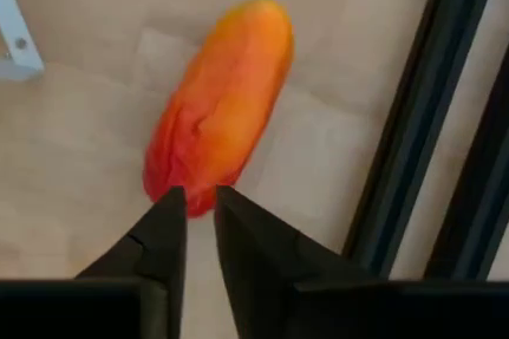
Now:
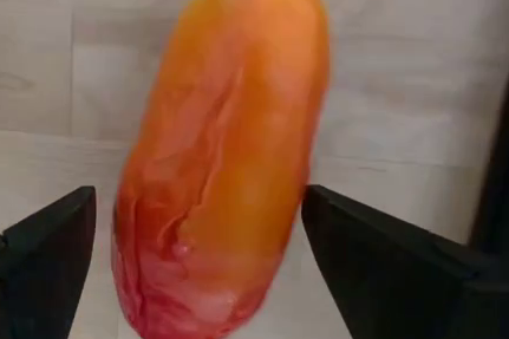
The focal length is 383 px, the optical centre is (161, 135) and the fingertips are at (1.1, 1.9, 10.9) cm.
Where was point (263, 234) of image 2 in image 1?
[245, 137]
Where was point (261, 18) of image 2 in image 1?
[260, 30]
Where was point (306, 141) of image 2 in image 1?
[272, 100]
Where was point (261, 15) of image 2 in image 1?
[261, 29]
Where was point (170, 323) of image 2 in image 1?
[184, 178]
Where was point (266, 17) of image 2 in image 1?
[263, 30]
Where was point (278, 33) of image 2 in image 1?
[267, 40]
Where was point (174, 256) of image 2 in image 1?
[197, 140]
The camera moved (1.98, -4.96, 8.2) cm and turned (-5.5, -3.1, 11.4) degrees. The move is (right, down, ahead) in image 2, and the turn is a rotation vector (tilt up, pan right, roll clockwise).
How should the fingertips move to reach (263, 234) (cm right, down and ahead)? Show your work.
In image 1: (245, 137)
Lens distortion: small
With the camera's turn undone = (245, 137) rotated by (5.5, 3.1, -11.4) degrees = (262, 81)
Disparity in y = 81 − 234 = -153 px
Pixels from centre = 81 − 135 = -54 px
Depth = (focal length × move down − pixels from centre × move ahead) / disparity = (383 × (-4.96) − (-54) × 8.2) / (-153) = (-1899.68 − (-442.8)) / (-153) = -1456.88 / (-153) = 9.5 cm
Right of the camera = (x − centre x) × depth / focal length = (263 − 161) × 9.5 / 383 = 2.5 cm
Down from the camera = (y − centre y) × depth / focal length = (234 − 135) × 9.5 / 383 = 2.5 cm
Offset = (right, down, depth) − fingertips = (2.5, 2.5, 9.5) − (1.1, 1.9, 10.9) = (1.4, 0.6, -1.4) cm
Between the fingers? yes
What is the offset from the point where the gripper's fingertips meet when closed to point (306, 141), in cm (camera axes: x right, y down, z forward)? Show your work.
In image 1: (272, 100)
Lens distortion: small
With the camera's turn undone = (272, 100) rotated by (5.5, 3.1, -11.4) degrees = (284, 38)
Disparity in y = 38 − 141 = -103 px
Pixels from centre = 38 − 135 = -97 px
Depth = (focal length × move down − pixels from centre × move ahead) / disparity = (383 × (-4.96) − (-97) × 8.2) / (-103) = (-1899.68 − (-795.4)) / (-103) = -1104.28 / (-103) = 10.7 cm
Right of the camera = (x − centre x) × depth / focal length = (306 − 161) × 10.7 / 383 = 4.1 cm
Down from the camera = (y − centre y) × depth / focal length = (141 − 135) × 10.7 / 383 = 0.2 cm
Offset = (right, down, depth) − fingertips = (4.1, 0.2, 10.7) − (1.1, 1.9, 10.9) = (3.0, -1.7, -0.2) cm
Between the fingers? maybe
